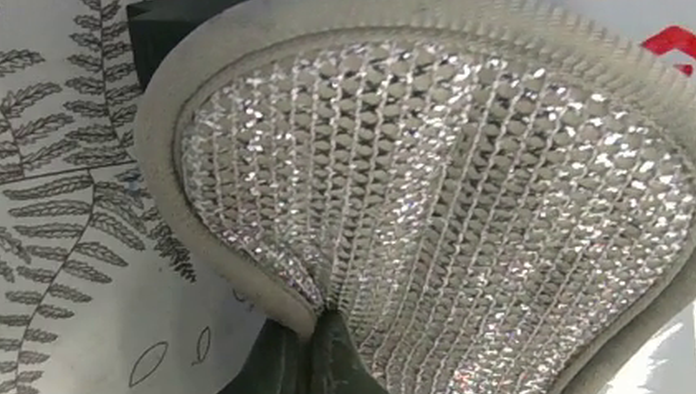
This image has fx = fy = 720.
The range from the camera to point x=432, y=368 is 150mm.
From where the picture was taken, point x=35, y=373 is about 143mm away.
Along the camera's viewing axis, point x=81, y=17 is 128mm out.
